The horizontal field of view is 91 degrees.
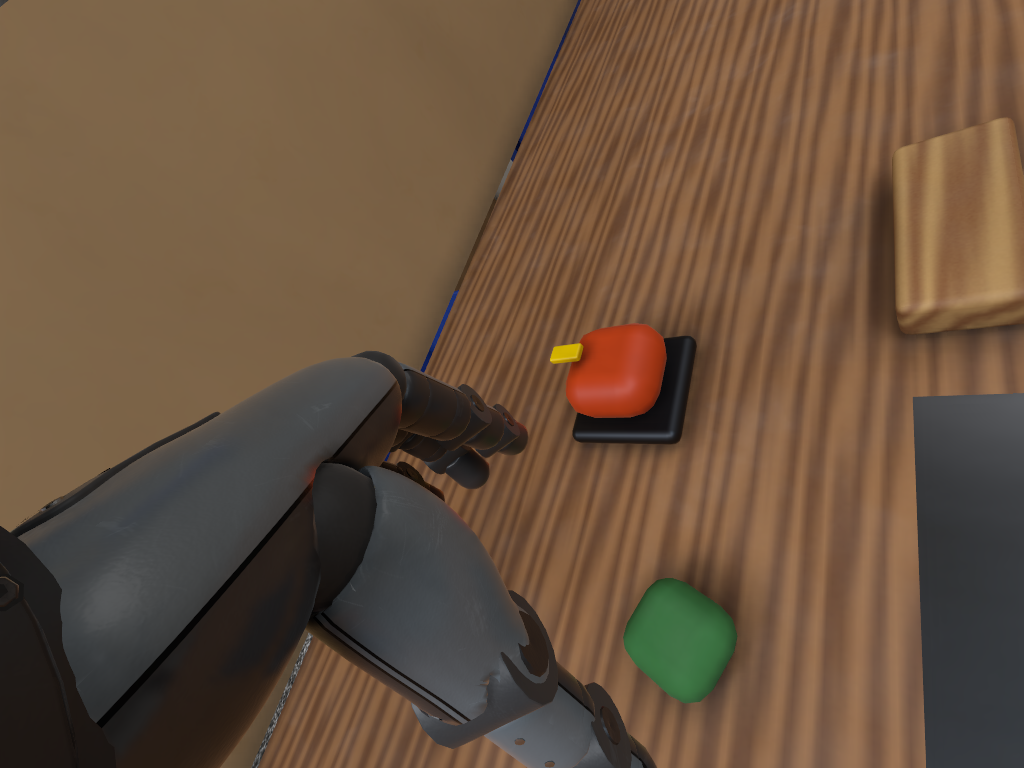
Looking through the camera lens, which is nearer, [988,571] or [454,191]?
[988,571]

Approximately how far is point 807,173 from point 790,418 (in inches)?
8.92

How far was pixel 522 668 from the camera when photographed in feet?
0.313

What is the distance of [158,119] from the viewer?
1.435ft

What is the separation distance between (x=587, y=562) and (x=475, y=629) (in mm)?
290

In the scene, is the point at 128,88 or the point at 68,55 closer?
the point at 68,55

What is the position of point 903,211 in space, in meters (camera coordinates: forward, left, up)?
(0.316, -0.246, 0.108)

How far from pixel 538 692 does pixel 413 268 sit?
592 mm

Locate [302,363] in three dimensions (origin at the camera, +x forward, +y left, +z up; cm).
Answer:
(52.1, 21.6, 2.1)

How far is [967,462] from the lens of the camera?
258mm

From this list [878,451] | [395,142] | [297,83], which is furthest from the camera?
[395,142]

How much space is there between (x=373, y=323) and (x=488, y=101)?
41.6 cm

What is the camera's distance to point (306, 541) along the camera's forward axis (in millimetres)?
72

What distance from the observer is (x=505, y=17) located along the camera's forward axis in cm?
80.4

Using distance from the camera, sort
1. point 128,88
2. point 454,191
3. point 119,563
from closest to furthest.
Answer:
point 119,563 → point 128,88 → point 454,191

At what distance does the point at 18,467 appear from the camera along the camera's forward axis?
0.360 m

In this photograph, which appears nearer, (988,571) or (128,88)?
(988,571)

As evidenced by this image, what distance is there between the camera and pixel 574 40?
2.889 ft

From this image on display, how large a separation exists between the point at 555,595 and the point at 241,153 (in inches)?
19.37

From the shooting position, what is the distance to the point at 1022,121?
330mm

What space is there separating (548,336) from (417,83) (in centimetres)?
40.6

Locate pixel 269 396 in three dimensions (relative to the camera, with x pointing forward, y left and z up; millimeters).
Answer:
(95, 46, -2)

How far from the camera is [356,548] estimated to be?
8.0 cm
